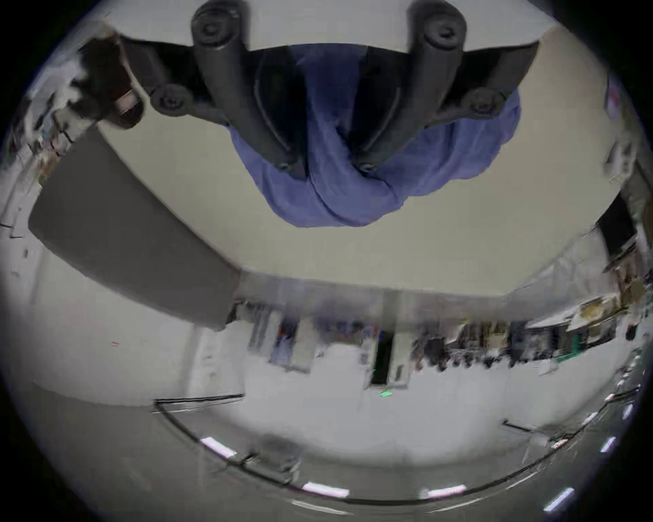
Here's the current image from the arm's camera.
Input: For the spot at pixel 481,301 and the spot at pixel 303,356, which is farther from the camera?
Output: the spot at pixel 303,356
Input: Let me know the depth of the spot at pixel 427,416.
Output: 4.61 m
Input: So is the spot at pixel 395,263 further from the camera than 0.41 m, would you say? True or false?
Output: true
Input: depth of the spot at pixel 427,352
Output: 4.11 m
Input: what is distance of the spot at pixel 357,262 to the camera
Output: 1.00 m
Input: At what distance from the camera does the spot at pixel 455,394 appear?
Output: 4.70 m
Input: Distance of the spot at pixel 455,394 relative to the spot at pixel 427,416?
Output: 1.26 m
